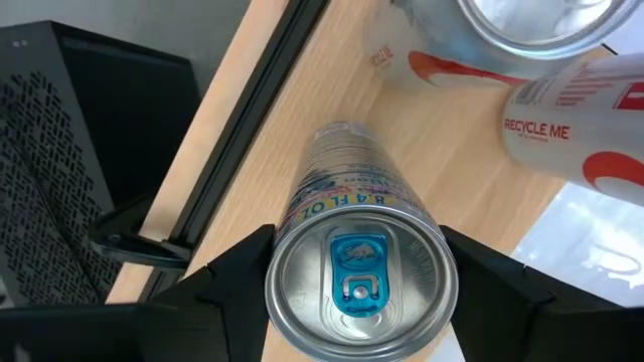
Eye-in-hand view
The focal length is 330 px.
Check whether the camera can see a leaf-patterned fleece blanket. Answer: No
Depth estimate for pixel (36,136), please. Use centimetres. Round it. Answer: 50
Give the pixel coordinates of the slim blue-tabbed can. If it isn't there, say "missing". Answer: (347,241)
Which is nearer to the camera, would you say: pixel (143,224) or pixel (383,189)? Answer: pixel (383,189)
